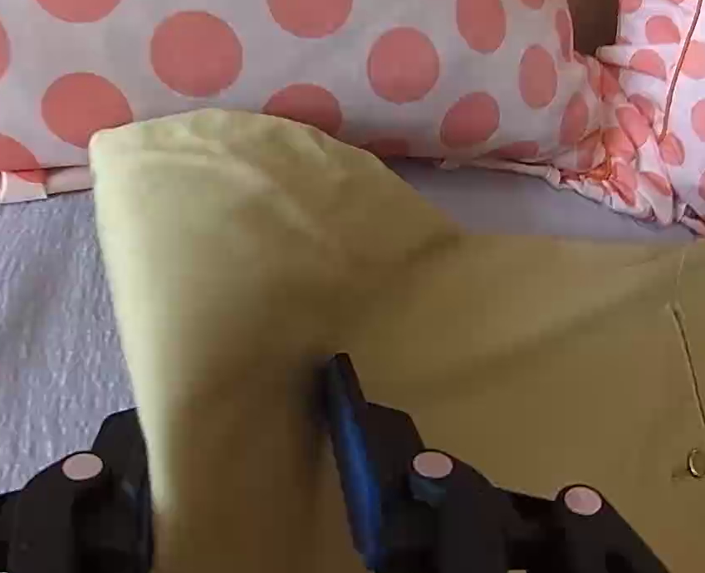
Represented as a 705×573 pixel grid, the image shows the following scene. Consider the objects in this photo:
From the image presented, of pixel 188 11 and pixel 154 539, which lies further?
pixel 188 11

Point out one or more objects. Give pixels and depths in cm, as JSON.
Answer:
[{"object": "pants", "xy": [532, 369], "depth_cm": 16.7}]

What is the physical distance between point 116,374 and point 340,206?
0.081 m

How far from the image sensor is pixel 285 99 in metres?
0.162

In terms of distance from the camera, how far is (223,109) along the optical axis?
14.5 centimetres

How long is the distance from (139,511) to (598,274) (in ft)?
0.616

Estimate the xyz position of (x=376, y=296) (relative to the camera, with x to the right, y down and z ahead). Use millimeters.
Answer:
(7, 3, 154)

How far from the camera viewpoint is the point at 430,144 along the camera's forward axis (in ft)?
0.664

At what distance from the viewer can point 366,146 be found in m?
0.192

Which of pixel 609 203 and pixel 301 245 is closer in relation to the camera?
pixel 301 245

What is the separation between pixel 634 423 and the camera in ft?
0.552

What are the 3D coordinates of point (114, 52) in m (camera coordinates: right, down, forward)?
(-0.070, -0.070, 0.129)

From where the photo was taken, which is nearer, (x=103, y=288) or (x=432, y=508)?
(x=432, y=508)

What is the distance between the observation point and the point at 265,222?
0.128 meters

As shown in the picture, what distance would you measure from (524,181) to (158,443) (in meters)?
0.225

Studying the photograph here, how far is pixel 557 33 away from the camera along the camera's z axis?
20.7 cm

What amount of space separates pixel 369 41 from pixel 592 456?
161 mm

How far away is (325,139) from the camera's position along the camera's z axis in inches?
5.88
